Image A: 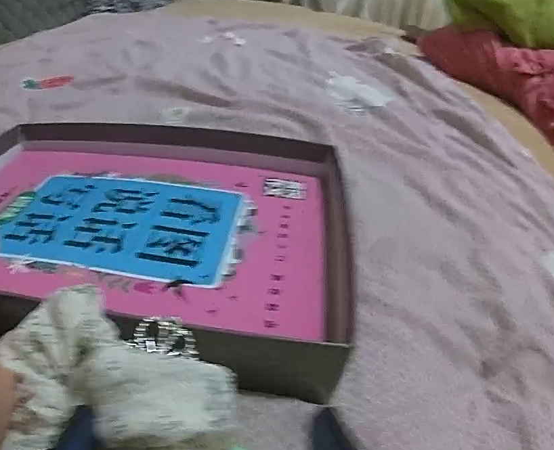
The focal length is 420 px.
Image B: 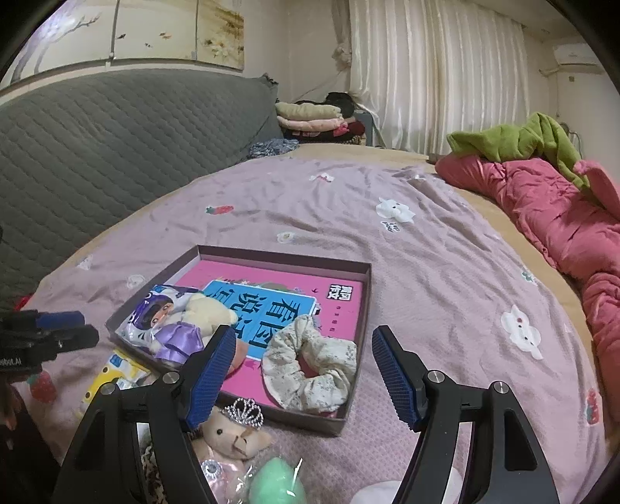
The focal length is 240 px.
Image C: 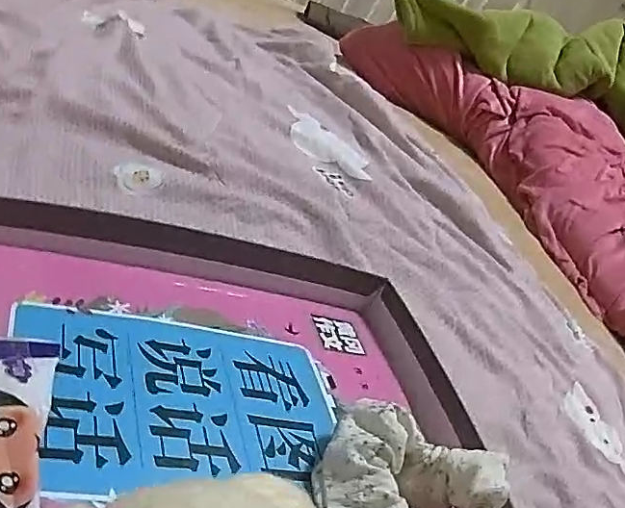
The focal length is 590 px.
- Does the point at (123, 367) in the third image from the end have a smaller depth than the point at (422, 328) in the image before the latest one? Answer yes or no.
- Yes
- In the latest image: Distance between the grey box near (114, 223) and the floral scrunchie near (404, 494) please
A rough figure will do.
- 21 cm
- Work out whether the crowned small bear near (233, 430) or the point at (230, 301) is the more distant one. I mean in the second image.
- The point at (230, 301)
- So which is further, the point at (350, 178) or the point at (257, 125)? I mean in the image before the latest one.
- The point at (257, 125)
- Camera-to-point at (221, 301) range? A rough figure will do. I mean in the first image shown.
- 21 cm
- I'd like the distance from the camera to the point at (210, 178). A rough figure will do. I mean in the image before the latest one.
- 76 cm
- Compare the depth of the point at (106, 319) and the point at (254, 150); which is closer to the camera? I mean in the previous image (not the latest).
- The point at (106, 319)
